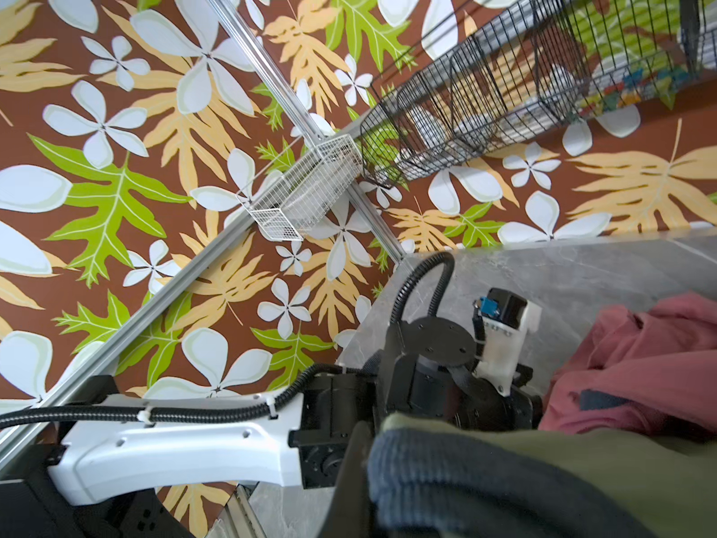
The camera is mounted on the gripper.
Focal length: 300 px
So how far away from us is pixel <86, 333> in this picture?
57.6 centimetres.
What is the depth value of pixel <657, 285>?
42.8 centimetres.
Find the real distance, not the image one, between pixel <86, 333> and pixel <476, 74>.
81.4 centimetres.
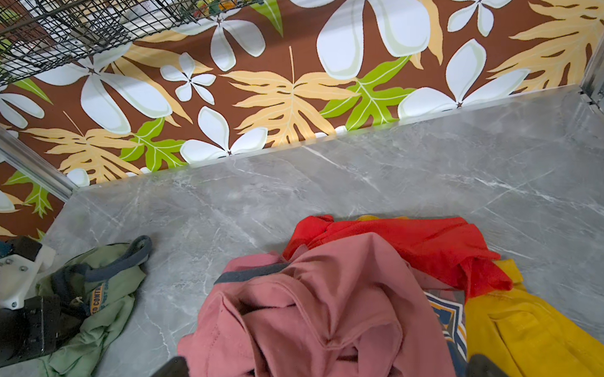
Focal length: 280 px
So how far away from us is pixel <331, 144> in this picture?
57.4 centimetres.
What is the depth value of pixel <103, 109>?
63.9 centimetres.
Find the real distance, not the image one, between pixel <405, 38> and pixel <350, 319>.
44.2 centimetres.
